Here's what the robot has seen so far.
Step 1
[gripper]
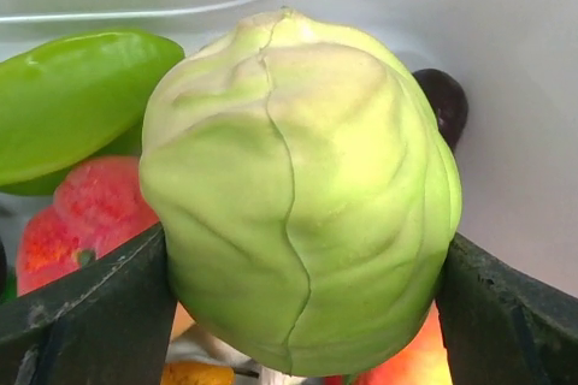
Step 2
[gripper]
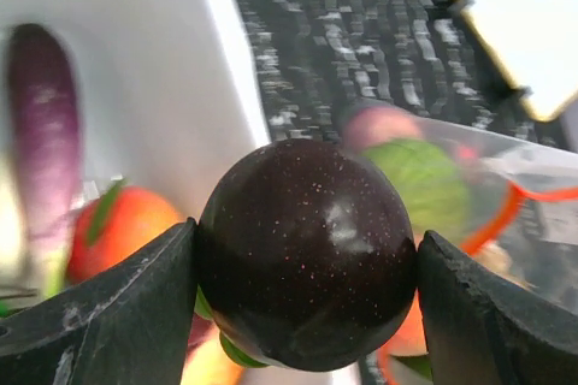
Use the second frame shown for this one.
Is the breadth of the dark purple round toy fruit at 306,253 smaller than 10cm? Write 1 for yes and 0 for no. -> 1
